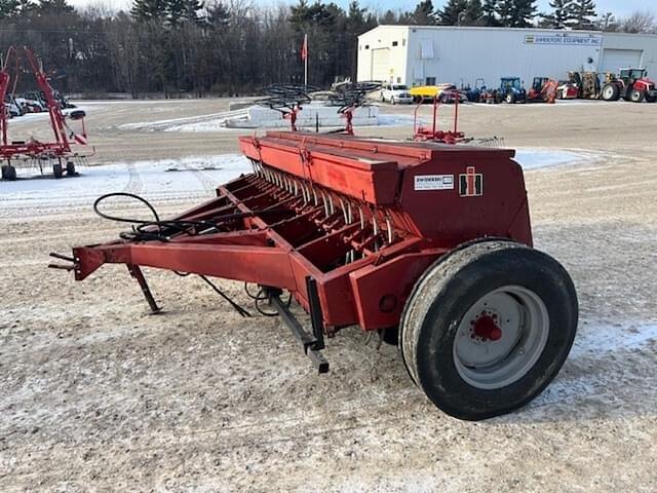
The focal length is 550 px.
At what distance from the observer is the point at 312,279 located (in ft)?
8.97

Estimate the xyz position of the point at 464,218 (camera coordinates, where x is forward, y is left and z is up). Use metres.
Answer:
(2.83, -0.70, 0.15)

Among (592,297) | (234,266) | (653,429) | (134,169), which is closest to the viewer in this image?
(653,429)

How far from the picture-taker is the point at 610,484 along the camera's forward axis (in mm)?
2340

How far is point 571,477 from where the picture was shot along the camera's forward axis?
238 centimetres

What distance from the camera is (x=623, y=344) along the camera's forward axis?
141 inches

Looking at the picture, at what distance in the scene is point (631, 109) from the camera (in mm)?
32000

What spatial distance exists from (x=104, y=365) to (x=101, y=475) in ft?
3.40

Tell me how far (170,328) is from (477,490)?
7.74ft

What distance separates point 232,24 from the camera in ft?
231

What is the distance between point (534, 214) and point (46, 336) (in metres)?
5.87

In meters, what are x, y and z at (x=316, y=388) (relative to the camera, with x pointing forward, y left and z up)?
(3.07, 0.07, -0.79)

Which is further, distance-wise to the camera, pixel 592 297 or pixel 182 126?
pixel 182 126

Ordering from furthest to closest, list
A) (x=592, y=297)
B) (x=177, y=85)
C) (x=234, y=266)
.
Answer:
(x=177, y=85), (x=592, y=297), (x=234, y=266)

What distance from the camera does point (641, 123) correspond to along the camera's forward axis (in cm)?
2341

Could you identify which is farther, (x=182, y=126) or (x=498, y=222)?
(x=182, y=126)

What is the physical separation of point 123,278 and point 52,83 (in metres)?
63.5

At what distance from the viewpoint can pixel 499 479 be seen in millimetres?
2375

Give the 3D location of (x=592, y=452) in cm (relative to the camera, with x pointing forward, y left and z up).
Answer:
(254, -123, -96)

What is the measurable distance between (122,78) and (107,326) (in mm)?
65746

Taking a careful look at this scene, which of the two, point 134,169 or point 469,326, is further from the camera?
point 134,169

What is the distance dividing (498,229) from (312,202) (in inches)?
65.3

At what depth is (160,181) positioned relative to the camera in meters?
10.0
